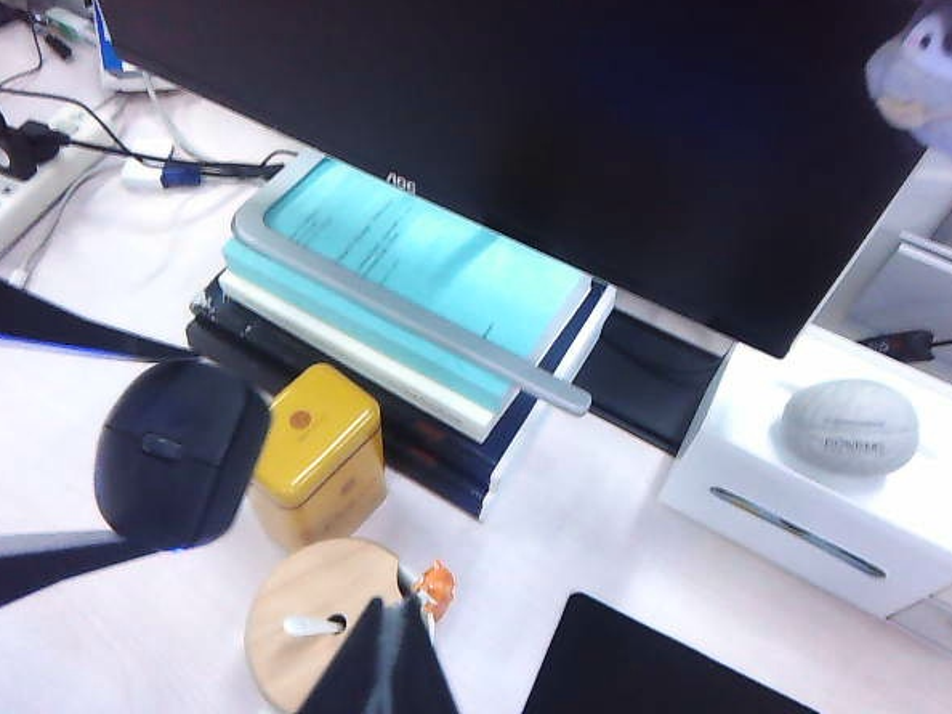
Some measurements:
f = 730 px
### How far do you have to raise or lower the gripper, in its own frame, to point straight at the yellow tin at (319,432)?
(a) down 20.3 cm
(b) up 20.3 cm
(a)

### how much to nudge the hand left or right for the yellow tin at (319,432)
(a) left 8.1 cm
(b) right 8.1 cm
(a)

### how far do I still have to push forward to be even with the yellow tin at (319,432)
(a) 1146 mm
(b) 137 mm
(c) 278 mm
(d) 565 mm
(c)

